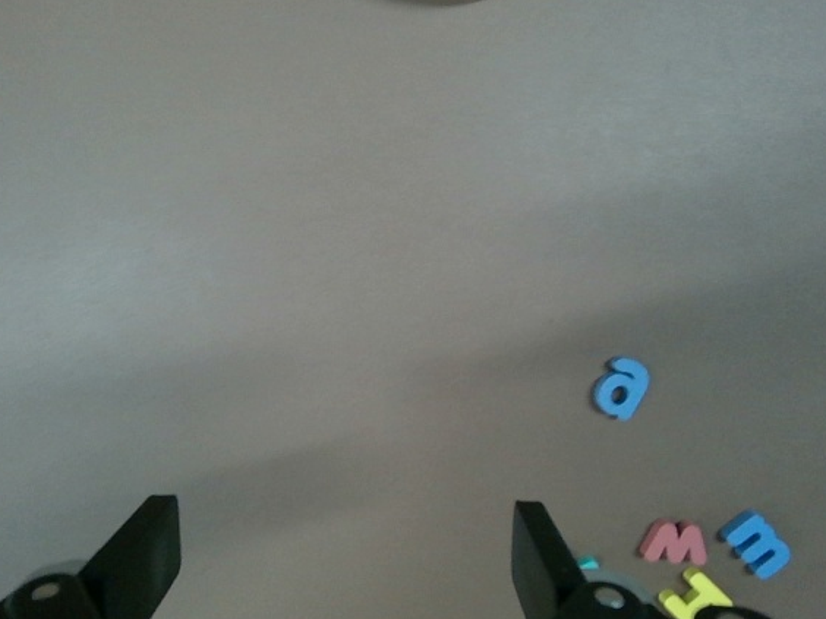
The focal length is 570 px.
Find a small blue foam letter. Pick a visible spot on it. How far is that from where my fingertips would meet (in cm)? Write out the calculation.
Where the fingertips would meet: at (346, 527), depth ≈ 16.4 cm
Small blue foam letter: at (620, 391), depth ≈ 32.7 cm
Ahead = object depth - fingertip depth = 32.7 - 16.4 = 16.3 cm
Right of the fingertips ≈ 14.8 cm
Down from the fingertips ≈ -1.7 cm
Straight-line distance = √(ahead² + right² + down²) = √(16.3² + 14.8² + (-1.7)²) = 22.1 cm
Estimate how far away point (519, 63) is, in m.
0.308
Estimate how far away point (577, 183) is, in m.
0.315
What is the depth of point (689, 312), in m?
0.322
